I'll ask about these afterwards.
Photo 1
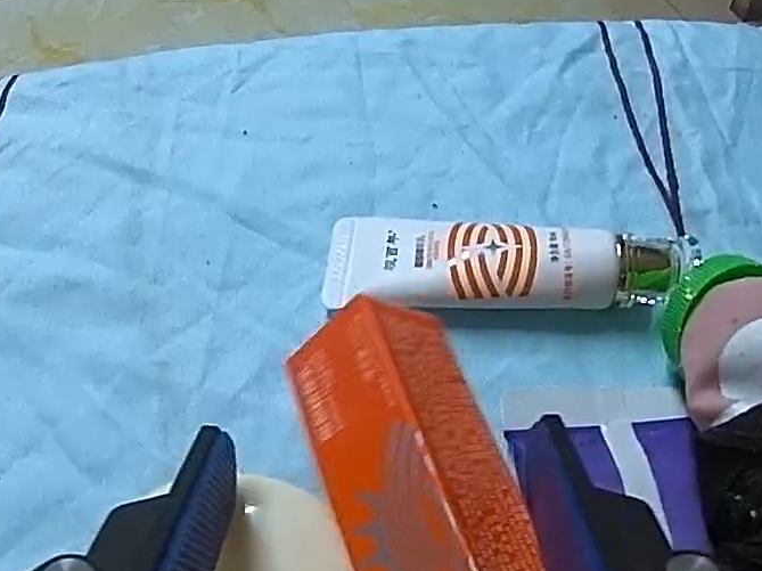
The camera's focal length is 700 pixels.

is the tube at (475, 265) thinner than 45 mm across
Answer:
yes
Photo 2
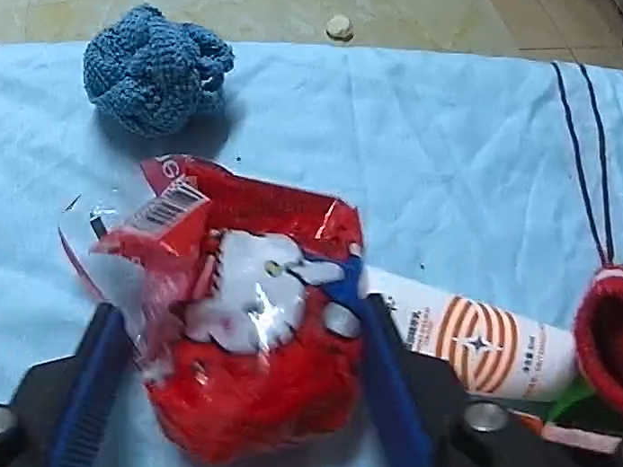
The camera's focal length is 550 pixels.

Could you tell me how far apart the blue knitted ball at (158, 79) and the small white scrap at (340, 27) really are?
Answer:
roughly 1177 mm
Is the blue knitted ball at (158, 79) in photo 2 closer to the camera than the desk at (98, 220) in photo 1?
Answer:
yes
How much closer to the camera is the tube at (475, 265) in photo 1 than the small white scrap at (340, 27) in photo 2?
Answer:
1081 mm
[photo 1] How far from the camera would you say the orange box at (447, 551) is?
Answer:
roughly 99 mm
